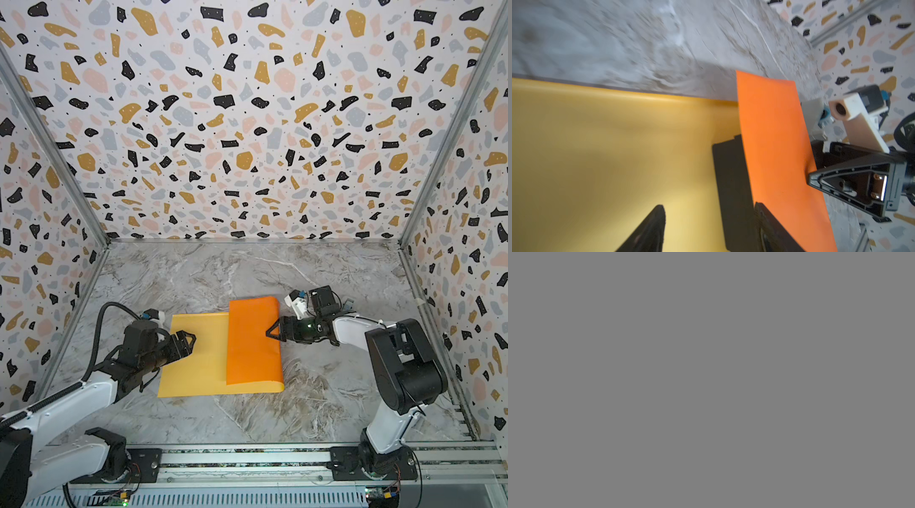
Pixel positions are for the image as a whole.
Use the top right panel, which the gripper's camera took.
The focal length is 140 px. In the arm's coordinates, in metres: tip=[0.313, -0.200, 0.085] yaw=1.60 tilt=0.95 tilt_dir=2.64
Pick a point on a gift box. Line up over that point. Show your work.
Gift box: at (729, 174)
Spot straight below the gripper: (672, 199)
Offset right in the picture ≈ 0.057 m
Offset up in the picture ≈ 0.023 m
Picture right, in the arm's axes = (cos(yaw), sin(yaw)) = (cos(1.60), sin(1.60)) = (-0.029, 1.000)
Picture up, in the arm's axes = (-sin(yaw), cos(yaw)) = (-1.000, -0.029)
Move = offset right × picture right + offset up × picture up = 0.057 × (-0.029, 1.000) + 0.023 × (-1.000, -0.029) = (-0.025, 0.056) m
New position = tip + move = (0.313, -0.200) + (-0.025, 0.056) = (0.288, -0.144) m
Distance to move = √((-0.025)² + 0.056²) = 0.061 m
Lined up to begin with (within 0.02 m)? 0.061 ≥ 0.02, so no
